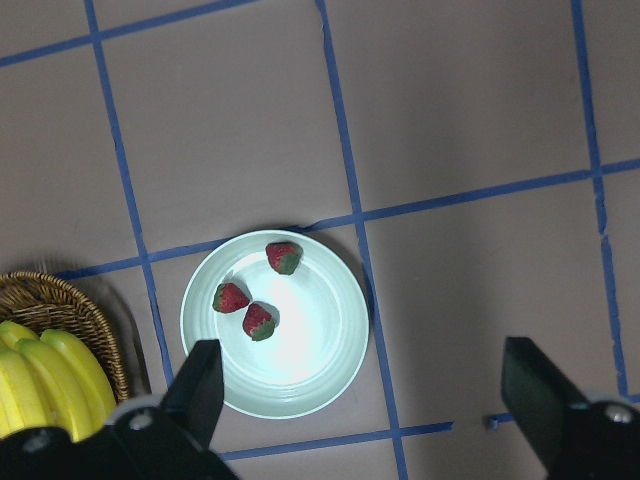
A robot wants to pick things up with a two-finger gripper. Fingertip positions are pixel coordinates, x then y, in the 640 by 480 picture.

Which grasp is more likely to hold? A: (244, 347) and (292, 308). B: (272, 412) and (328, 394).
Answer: A

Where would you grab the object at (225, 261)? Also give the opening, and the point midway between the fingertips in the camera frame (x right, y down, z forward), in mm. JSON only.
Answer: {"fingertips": [[270, 291], [270, 349]], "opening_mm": 64, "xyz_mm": [-61, 87, 495]}

